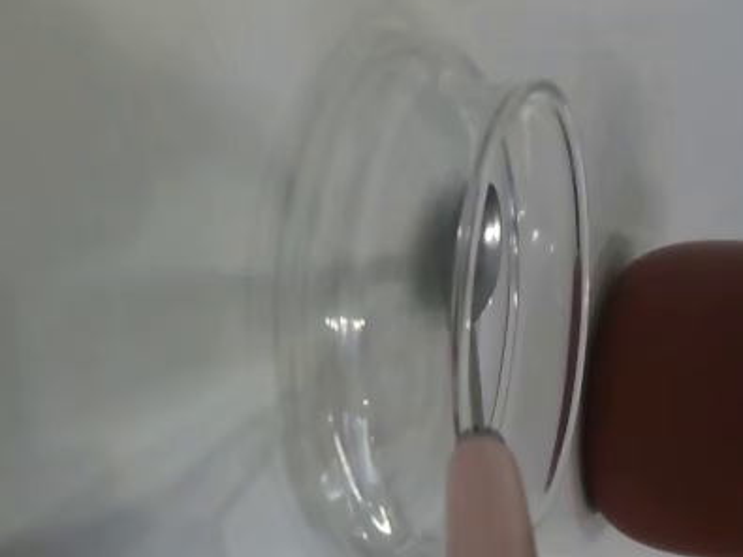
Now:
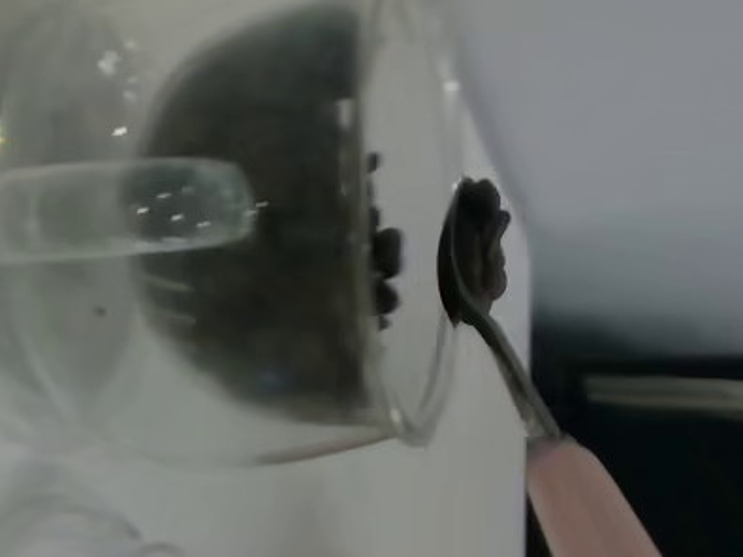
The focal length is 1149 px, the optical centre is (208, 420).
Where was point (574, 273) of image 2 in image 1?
out of view
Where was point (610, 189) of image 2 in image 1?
out of view
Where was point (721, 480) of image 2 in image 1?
out of view
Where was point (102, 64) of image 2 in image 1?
out of view
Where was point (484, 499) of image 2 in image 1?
out of view
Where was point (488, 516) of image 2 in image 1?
out of view
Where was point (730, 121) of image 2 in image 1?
out of view
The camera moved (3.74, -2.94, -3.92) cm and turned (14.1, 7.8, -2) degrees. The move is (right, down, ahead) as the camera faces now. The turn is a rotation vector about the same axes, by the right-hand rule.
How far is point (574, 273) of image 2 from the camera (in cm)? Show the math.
In image 1: out of view, so can't triangulate
Estimated depth ≈ 101.5 cm
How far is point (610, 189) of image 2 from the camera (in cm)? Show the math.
In image 1: out of view, so can't triangulate
Estimated depth ≈ 84.3 cm
